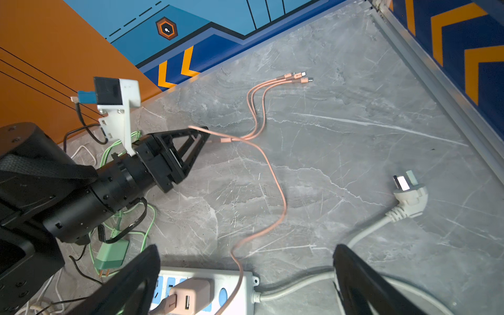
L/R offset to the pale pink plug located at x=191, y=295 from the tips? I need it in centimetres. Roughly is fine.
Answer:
That's 7 cm left.
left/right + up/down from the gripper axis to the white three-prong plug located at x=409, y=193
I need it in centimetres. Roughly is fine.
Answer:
It's 19 cm right and 5 cm down in the gripper's frame.
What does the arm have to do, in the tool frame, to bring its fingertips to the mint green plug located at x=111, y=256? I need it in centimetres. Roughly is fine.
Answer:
The fingertips will meet the mint green plug located at x=111, y=256 after a gripper-frame move of 26 cm left, 23 cm down and 15 cm forward.
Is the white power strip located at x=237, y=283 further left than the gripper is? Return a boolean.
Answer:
true
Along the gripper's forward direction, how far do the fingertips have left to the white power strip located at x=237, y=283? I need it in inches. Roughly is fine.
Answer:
That'd be 3 in.
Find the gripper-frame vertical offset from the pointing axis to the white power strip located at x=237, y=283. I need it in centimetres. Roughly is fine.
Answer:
For the arm to point straight at the white power strip located at x=237, y=283, its up/down shift in gripper coordinates is 17 cm down.
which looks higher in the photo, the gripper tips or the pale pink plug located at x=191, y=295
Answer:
The gripper tips are higher in the photo.
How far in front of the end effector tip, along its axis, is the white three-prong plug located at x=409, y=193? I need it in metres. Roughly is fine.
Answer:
0.11 m or so.
